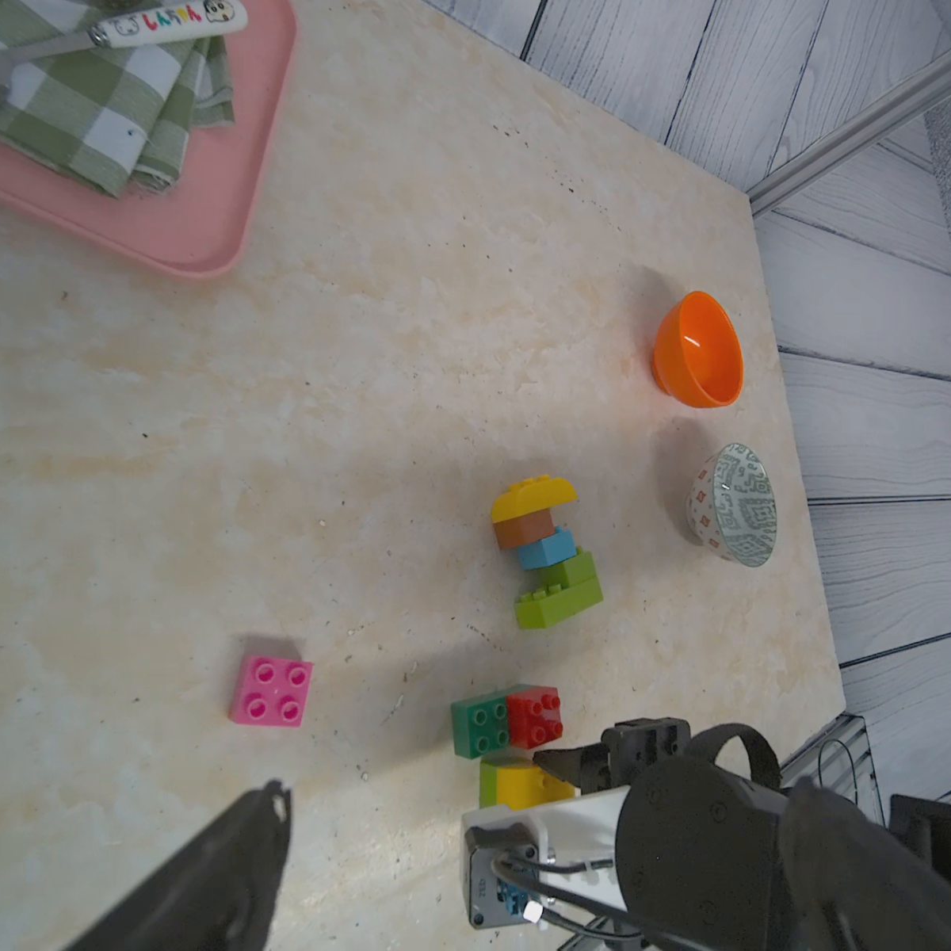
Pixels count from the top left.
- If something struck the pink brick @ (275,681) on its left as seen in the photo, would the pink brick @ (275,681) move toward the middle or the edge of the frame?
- The middle.
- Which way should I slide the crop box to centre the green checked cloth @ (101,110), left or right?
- Left.
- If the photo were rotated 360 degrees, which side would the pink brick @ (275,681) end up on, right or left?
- Left.
